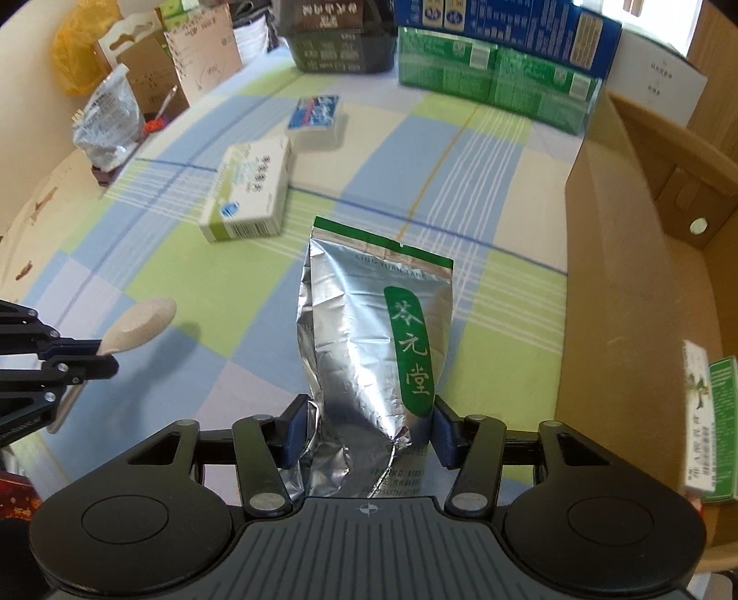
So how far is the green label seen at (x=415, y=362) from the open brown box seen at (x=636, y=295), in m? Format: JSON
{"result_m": 0.117}

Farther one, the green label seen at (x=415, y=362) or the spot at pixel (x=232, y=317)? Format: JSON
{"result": "spot at pixel (x=232, y=317)"}

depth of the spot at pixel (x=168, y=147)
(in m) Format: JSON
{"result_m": 0.384}

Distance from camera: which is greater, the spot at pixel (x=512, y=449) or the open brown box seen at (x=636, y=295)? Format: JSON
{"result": "open brown box seen at (x=636, y=295)"}

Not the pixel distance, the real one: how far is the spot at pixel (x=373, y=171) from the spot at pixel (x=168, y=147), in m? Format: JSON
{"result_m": 0.308}

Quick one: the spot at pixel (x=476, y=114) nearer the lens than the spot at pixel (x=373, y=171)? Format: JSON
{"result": false}

